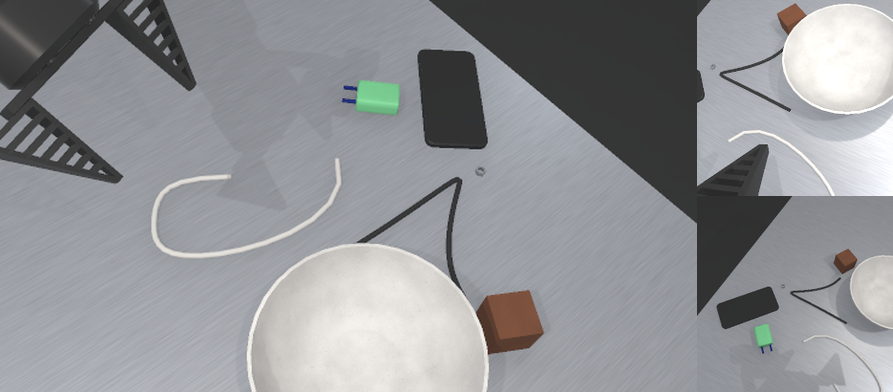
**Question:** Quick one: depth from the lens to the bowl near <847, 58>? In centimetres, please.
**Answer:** 39.4

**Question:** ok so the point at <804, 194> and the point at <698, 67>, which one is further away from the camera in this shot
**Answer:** point at <698, 67>

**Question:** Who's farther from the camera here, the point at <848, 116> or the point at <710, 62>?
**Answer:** point at <710, 62>

